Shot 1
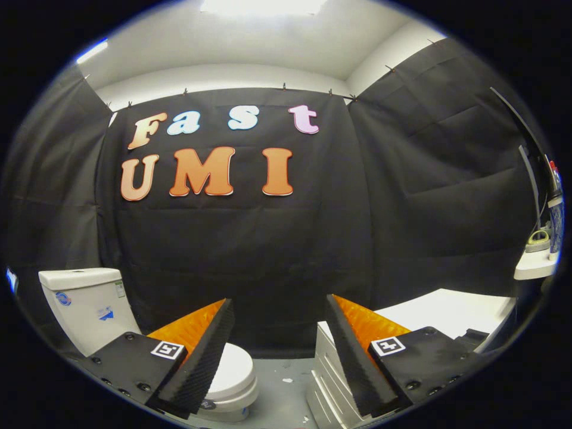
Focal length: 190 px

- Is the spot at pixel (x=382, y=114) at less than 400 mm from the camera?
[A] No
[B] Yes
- A
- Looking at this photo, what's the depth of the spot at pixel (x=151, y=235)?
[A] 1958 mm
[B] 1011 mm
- B
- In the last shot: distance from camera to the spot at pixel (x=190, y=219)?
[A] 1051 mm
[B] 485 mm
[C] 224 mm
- A
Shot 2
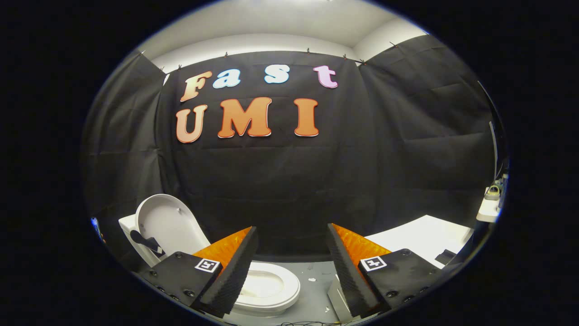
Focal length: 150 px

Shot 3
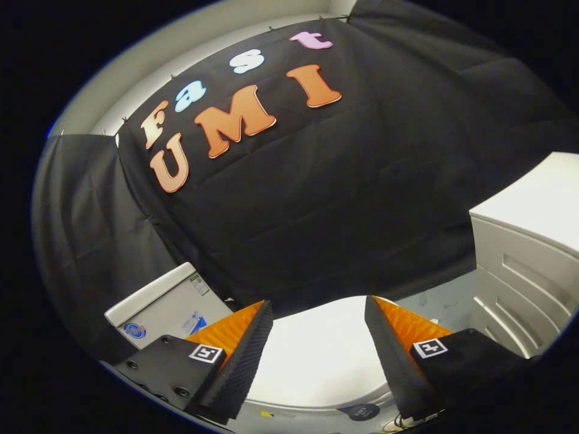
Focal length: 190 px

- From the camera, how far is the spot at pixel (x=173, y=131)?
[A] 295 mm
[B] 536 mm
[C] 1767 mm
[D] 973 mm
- D
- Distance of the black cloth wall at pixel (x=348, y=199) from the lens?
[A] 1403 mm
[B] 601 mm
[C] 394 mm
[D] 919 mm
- D
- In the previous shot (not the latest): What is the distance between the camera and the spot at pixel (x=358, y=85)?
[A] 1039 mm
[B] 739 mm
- A
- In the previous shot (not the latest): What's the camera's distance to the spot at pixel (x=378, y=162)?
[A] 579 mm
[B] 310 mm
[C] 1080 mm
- C
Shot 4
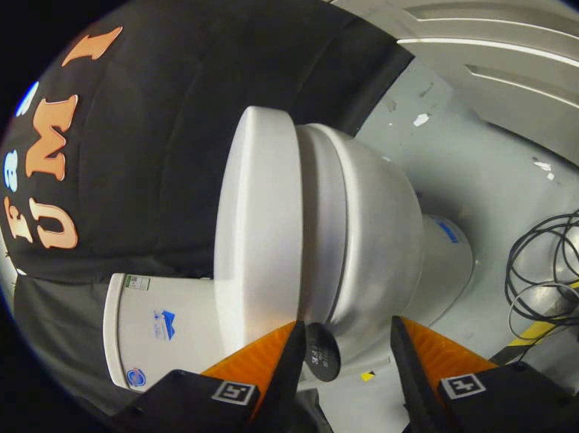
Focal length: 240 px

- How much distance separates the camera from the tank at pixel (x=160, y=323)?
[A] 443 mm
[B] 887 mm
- A
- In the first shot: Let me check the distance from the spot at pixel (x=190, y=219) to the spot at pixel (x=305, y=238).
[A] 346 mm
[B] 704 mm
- B
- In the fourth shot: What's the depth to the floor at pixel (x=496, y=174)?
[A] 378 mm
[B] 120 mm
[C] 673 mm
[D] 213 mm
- A
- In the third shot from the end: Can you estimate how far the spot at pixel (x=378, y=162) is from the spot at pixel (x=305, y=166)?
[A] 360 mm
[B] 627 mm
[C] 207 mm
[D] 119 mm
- B
